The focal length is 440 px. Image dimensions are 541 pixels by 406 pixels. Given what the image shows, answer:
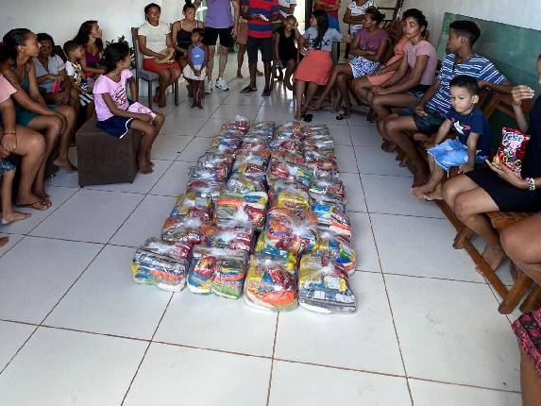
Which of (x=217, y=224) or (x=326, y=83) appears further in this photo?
(x=326, y=83)

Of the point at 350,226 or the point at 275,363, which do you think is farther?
the point at 350,226

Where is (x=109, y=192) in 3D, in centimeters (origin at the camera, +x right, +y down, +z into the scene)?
(-108, -7, 295)

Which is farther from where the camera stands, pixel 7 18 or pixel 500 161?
pixel 7 18

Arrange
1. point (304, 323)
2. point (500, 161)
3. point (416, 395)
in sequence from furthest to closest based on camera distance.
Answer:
point (500, 161), point (304, 323), point (416, 395)

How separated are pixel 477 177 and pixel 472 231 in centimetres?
30

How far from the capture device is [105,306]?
1.93 m

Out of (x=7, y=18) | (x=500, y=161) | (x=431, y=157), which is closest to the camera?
(x=500, y=161)

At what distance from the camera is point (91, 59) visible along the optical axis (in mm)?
4164

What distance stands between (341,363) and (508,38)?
258cm

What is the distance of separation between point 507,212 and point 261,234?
1191 mm

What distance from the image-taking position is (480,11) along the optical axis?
11.5 feet

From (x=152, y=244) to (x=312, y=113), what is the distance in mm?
3141

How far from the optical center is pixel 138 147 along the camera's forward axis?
3.23 m

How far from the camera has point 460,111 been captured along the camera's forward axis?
8.64 feet

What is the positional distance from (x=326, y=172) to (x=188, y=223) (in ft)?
3.56

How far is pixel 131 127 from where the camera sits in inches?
119

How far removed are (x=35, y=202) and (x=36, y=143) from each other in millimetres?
365

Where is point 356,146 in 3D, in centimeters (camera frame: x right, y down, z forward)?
(76, -50, 392)

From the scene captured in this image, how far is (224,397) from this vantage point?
5.07ft

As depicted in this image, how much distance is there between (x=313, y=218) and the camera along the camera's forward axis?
2331 millimetres

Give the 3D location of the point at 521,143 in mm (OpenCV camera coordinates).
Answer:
(1238, -291, 2197)

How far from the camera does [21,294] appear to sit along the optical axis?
197 centimetres
